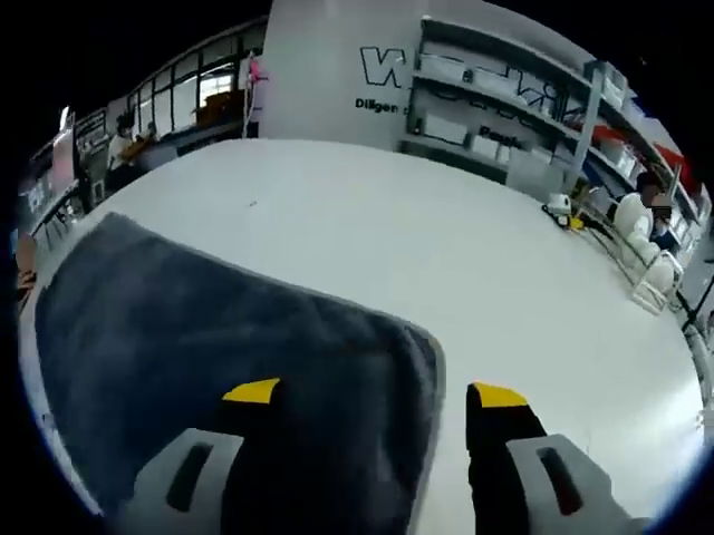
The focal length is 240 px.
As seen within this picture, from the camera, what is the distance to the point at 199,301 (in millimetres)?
181

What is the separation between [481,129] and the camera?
1815mm

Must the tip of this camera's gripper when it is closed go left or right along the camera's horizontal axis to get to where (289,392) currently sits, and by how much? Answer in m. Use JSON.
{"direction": "left", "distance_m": 0.065}

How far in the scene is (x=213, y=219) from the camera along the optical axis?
29.3 centimetres

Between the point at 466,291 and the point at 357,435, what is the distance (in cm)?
18.5

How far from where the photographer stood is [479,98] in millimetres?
1613

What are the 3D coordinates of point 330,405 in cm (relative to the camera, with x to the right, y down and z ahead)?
(-2.5, 8.5, 14.0)

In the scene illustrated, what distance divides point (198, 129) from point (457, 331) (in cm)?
274.5

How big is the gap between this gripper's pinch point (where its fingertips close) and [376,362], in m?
0.04

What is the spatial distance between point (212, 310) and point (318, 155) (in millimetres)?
571

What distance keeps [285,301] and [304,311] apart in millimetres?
21

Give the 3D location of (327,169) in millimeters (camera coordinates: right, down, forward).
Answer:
(-94, -249, 495)

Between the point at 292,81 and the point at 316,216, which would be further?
the point at 292,81

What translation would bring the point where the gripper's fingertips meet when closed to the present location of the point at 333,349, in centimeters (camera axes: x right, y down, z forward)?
(-3.8, -0.1, 4.6)

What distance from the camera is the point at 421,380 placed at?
0.530 ft

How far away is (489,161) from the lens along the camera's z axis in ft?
5.38

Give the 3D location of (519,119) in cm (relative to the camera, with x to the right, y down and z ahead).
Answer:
(151.6, -159.4, 159.9)

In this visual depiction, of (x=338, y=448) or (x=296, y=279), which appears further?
(x=296, y=279)

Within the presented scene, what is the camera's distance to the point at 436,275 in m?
0.26

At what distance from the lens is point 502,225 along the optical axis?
0.41 m

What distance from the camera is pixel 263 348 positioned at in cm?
16.2

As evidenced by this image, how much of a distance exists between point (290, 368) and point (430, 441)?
0.11 meters

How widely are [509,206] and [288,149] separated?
26.70 inches

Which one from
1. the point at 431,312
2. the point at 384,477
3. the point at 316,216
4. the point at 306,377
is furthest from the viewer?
the point at 316,216

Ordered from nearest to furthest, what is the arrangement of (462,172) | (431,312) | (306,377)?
(306,377), (431,312), (462,172)

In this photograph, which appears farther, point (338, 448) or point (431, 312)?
point (431, 312)

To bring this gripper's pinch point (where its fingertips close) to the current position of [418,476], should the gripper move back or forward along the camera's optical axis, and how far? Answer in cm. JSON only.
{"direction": "back", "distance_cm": 2.0}
